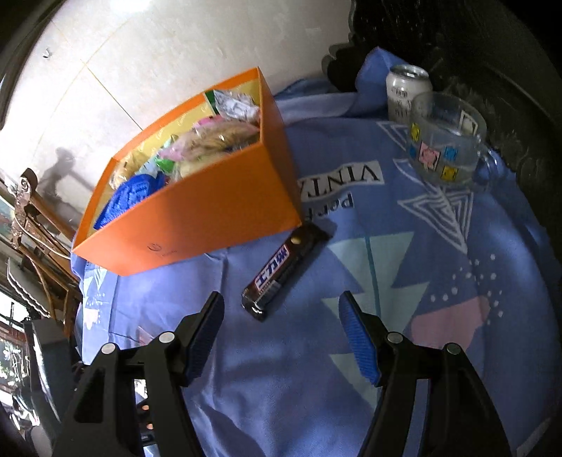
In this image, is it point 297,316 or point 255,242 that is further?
point 255,242

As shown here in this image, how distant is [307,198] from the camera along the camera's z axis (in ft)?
0.80

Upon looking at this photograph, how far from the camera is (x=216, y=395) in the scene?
175 millimetres

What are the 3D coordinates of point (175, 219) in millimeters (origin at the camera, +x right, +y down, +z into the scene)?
(-99, -19, 185)

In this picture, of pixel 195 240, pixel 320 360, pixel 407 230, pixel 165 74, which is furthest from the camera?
pixel 165 74

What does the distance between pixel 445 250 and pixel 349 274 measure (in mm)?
101

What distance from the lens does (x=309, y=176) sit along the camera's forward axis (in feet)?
0.84

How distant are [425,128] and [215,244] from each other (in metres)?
0.25

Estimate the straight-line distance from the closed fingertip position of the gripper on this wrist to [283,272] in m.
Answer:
0.07

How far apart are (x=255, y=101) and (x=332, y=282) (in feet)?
0.92

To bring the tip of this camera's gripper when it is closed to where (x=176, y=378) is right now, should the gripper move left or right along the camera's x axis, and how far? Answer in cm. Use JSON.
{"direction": "left", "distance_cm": 3.7}

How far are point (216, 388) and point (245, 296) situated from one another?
10.8 cm

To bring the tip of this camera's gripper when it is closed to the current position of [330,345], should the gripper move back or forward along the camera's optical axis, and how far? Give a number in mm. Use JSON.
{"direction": "forward", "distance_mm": 36}

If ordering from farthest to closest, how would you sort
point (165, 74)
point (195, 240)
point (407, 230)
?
point (165, 74) → point (195, 240) → point (407, 230)

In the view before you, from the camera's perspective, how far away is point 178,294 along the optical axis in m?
0.25

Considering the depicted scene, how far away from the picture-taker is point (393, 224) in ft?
0.63

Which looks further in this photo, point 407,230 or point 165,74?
point 165,74

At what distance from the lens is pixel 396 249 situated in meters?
0.18

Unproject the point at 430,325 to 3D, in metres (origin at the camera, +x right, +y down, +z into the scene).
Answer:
(0.128, 0.074, 0.142)

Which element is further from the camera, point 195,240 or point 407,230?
point 195,240

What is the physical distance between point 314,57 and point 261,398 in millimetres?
483

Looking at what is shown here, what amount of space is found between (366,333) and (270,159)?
4.79 inches

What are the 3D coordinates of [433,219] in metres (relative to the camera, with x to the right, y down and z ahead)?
(0.154, -0.020, 0.180)

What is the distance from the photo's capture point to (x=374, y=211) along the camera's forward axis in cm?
20.2

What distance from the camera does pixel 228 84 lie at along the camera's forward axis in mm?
251

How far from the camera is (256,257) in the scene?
9.12 inches

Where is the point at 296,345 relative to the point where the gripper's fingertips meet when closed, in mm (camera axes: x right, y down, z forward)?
(12, 58, 47)
